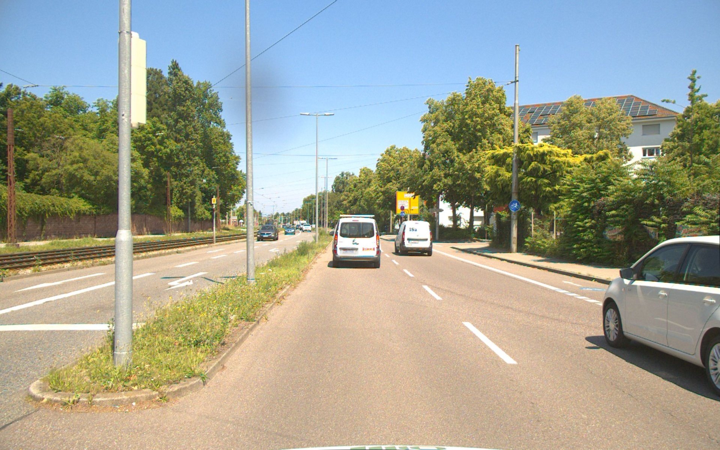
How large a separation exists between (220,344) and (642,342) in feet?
16.5

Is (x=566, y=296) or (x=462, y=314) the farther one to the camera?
(x=566, y=296)

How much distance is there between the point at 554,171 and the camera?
35162 millimetres

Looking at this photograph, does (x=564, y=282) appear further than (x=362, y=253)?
No

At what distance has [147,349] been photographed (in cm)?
571

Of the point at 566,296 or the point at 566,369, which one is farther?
the point at 566,296

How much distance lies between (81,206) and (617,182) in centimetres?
4453

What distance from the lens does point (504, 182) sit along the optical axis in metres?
35.2

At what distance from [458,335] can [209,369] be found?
401cm

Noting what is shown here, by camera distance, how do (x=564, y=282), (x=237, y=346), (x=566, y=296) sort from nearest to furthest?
1. (x=237, y=346)
2. (x=566, y=296)
3. (x=564, y=282)

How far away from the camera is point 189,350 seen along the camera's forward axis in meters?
6.59

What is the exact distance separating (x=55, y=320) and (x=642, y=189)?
1865 centimetres

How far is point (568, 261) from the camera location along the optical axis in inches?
1027

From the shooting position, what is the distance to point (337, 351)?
7.47 m

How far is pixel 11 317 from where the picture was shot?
34.1 ft

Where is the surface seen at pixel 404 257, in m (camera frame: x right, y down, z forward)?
(1.94, 1.71, 30.50)

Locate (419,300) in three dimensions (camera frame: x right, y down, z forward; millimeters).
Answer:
(1125, 1579, 12642)

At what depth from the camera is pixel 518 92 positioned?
33380 millimetres

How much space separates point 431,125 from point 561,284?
50.8 m

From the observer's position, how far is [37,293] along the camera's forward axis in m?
14.3

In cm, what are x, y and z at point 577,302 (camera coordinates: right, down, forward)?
(451, 164, 1292)

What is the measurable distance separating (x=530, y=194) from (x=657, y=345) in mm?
26931

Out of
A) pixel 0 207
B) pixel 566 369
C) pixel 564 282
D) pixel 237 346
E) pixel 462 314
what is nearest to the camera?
pixel 566 369
